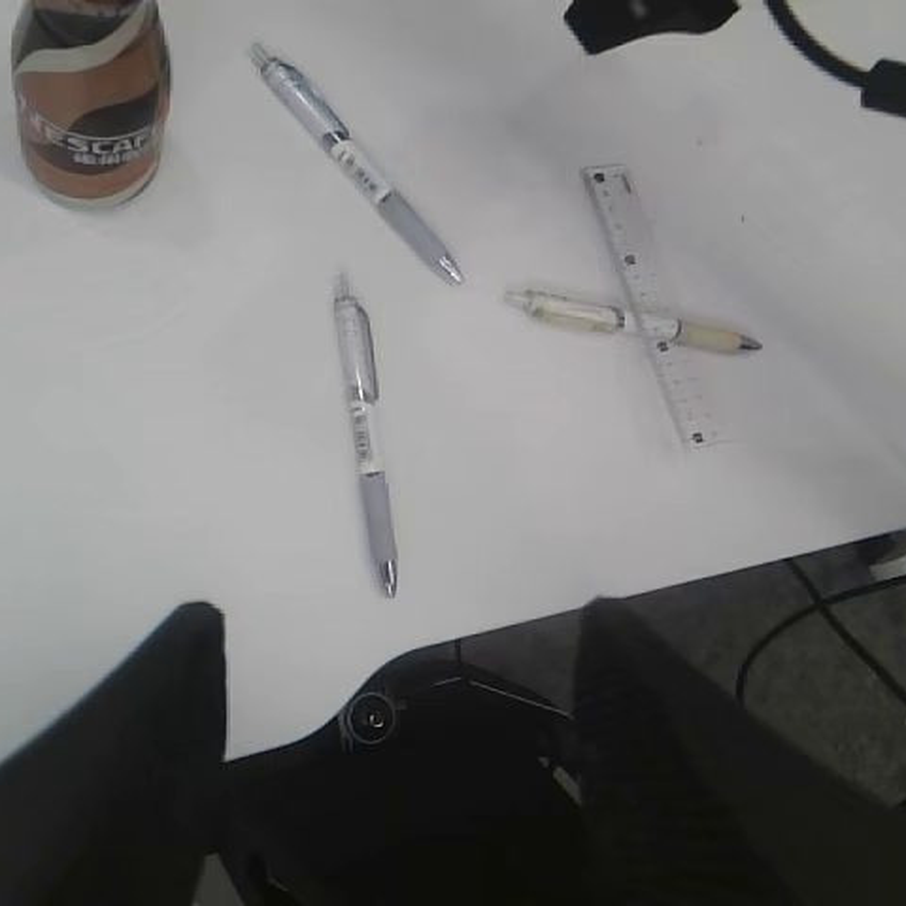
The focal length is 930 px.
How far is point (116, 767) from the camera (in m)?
0.080
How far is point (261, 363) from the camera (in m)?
0.416
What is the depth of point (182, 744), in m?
0.098
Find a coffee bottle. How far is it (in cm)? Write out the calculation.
Location: (89, 57)
Opposite edges: (17, 103), (168, 103)
Apparent span = 168 - 17 = 151 px
Real span ≈ 5.4 cm
Distance from the camera = focal length × real span / apparent span = 930 × 5.4 / 151 = 33.3 cm
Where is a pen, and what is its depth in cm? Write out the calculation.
Location: (285, 80)
Opposite edges: (254, 45), (461, 280)
Apparent span = √((461 - 254)² + (280 - 45)²) = 313 px
Real span ≈ 15.0 cm
Distance from the camera = focal length × real span / apparent span = 930 × 15.0 / 313 = 44.6 cm
